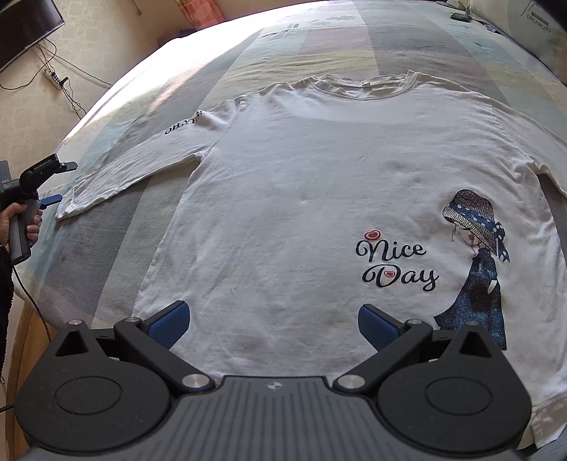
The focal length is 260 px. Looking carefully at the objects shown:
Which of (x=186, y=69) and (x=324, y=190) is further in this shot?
(x=186, y=69)

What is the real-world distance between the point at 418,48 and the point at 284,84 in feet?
1.090

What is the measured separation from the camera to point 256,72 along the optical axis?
483 millimetres

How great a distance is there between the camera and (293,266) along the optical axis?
9.31 inches

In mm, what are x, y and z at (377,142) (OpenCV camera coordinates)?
(124, -122, 284)

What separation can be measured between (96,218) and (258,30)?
846mm

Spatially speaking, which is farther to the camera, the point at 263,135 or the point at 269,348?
the point at 263,135

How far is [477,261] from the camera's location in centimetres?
18.5

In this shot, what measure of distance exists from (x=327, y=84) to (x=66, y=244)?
21.84 inches

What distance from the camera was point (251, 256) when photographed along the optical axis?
0.840ft

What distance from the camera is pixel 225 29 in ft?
3.073

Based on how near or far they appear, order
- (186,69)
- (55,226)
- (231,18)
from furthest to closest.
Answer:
(231,18), (186,69), (55,226)

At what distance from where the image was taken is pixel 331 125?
1.057ft

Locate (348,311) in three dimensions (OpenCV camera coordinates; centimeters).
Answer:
(6.0, 5.4, 20.3)

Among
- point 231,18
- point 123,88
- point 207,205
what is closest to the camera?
point 207,205

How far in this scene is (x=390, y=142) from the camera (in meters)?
0.278

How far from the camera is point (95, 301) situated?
29.5cm

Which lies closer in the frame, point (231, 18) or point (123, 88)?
point (123, 88)

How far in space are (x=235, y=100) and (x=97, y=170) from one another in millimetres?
350

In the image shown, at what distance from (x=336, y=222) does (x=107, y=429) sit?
23.8 cm

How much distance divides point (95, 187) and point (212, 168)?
307 mm

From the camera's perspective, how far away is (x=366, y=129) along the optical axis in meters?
0.301

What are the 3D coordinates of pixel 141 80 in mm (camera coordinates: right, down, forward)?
(-531, -652, 809)
